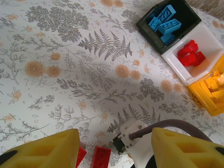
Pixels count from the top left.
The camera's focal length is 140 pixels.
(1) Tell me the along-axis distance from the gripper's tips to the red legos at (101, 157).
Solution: Only counting the approach direction, the red legos at (101, 157) is forward of the fingertip plane by 11.8 cm.
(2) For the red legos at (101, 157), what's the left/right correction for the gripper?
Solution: The horizontal offset in the image from the tool tip to the red legos at (101, 157) is 2.6 cm to the left.
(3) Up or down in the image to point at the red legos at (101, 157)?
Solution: To line up on the red legos at (101, 157), the camera view shows the gripper should go down.
